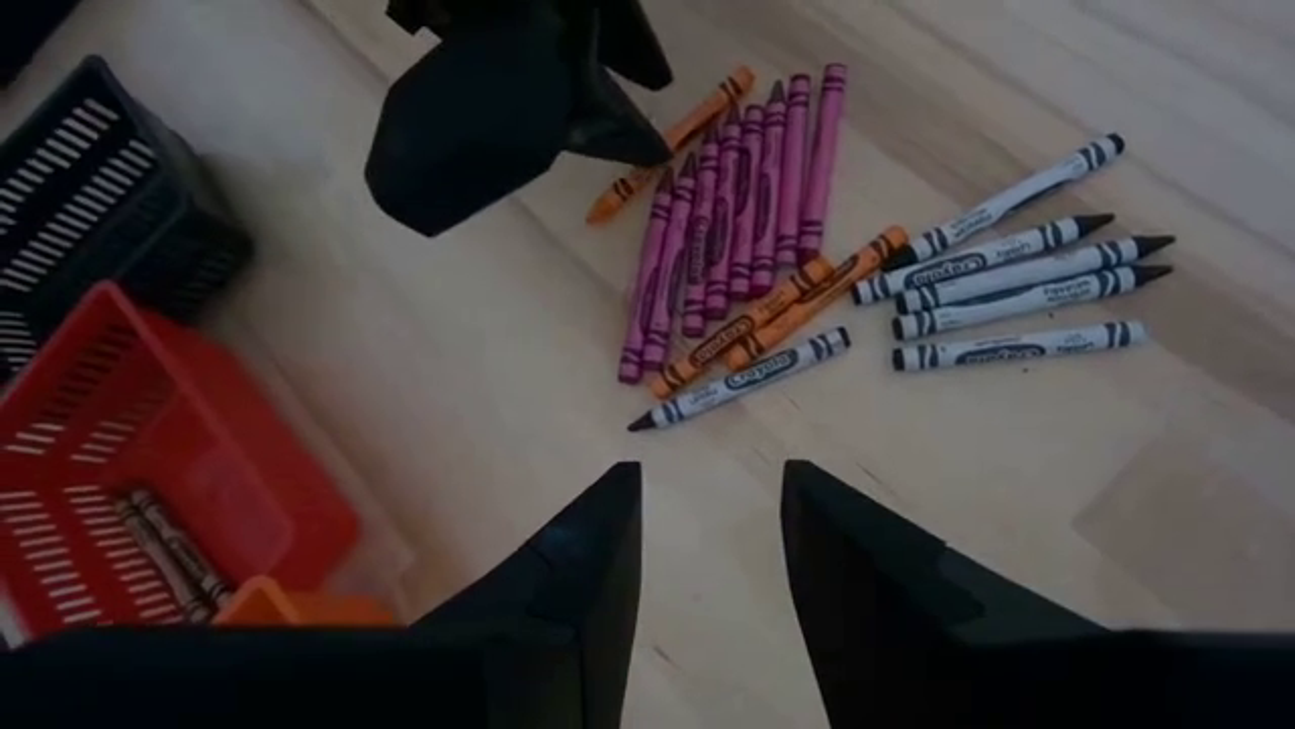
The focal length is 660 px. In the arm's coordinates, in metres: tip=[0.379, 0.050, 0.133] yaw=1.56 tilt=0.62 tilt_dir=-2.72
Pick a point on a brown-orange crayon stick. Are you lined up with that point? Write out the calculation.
Brown-orange crayon stick: pixel (865, 262)
Where the gripper would land if lowered vertically: (791, 492)
Gap right in the image ≈ 0.032 m
Gap up in the image ≈ 0.084 m
Image right, in the arm's axes = (cos(yaw), sin(yaw)) = (cos(1.56), sin(1.56)) = (0.011, 1.000)
Image up, in the arm's axes = (-sin(yaw), cos(yaw)) = (-1.000, 0.011)
Move = gap right × image right + gap up × image up = 0.032 × (0.011, 1.000) + 0.084 × (-1.000, 0.011) = (-0.084, 0.033) m
New position = tip + move = (0.379, 0.050) + (-0.084, 0.033) = (0.295, 0.083) m
Length of the move = √((-0.084)² + 0.033²) = 0.090 m
Lined up (within 0.02 m)? 0.090 ≥ 0.02, so no
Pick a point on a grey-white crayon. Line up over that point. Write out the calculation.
Grey-white crayon: pixel (1099, 284)
Where the gripper would land if lowered vertically: (791, 492)
Gap right in the image ≈ 0.108 m
Gap up in the image ≈ 0.070 m
Image right, in the arm's axes = (cos(yaw), sin(yaw)) = (cos(1.56), sin(1.56)) = (0.011, 1.000)
Image up, in the arm's axes = (-sin(yaw), cos(yaw)) = (-1.000, 0.011)
Move = gap right × image right + gap up × image up = 0.108 × (0.011, 1.000) + 0.070 × (-1.000, 0.011) = (-0.069, 0.109) m
New position = tip + move = (0.379, 0.050) + (-0.069, 0.109) = (0.310, 0.159) m
Length of the move = √((-0.069)² + 0.109²) = 0.129 m
Lined up before moving (within 0.02 m)? 0.129 ≥ 0.02, so no
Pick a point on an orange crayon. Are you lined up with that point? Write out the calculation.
Orange crayon: pixel (739, 82)
Where the gripper would land if lowered vertically: (791, 492)
Gap right in the image ≈ -0.014 m
Gap up in the image ≈ 0.170 m
Image right, in the arm's axes = (cos(yaw), sin(yaw)) = (cos(1.56), sin(1.56)) = (0.011, 1.000)
Image up, in the arm's axes = (-sin(yaw), cos(yaw)) = (-1.000, 0.011)
Move = gap right × image right + gap up × image up = -0.014 × (0.011, 1.000) + 0.170 × (-1.000, 0.011) = (-0.170, -0.012) m
New position = tip + move = (0.379, 0.050) + (-0.170, -0.012) = (0.209, 0.038) m
Length of the move = √((-0.170)² + (-0.012)²) = 0.170 m
Lined up (within 0.02 m)? 0.170 ≥ 0.02, so no
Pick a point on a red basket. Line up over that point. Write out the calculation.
Red basket: pixel (132, 406)
Where the gripper would land if lowered vertically: (791, 492)
Gap right in the image ≈ -0.303 m
Gap up in the image ≈ 0.041 m
Image right, in the arm's axes = (cos(yaw), sin(yaw)) = (cos(1.56), sin(1.56)) = (0.011, 1.000)
Image up, in the arm's axes = (-sin(yaw), cos(yaw)) = (-1.000, 0.011)
Move = gap right × image right + gap up × image up = -0.303 × (0.011, 1.000) + 0.041 × (-1.000, 0.011) = (-0.044, -0.303) m
New position = tip + move = (0.379, 0.050) + (-0.044, -0.303) = (0.335, -0.253) m
Length of the move = √((-0.044)² + (-0.303)²) = 0.306 m
Lined up before moving (within 0.02 m)? 0.306 ≥ 0.02, so no
